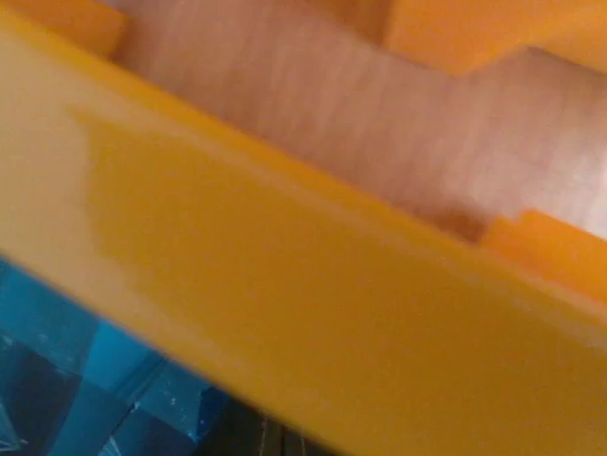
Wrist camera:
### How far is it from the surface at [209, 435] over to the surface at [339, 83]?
64 mm

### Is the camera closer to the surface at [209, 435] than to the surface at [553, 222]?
Yes

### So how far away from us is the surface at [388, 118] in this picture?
91 mm

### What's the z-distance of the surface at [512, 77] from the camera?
87 mm

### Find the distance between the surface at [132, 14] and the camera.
93 mm

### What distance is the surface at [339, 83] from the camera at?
91 mm

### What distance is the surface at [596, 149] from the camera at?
89 mm

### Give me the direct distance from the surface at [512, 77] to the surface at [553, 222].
27 mm

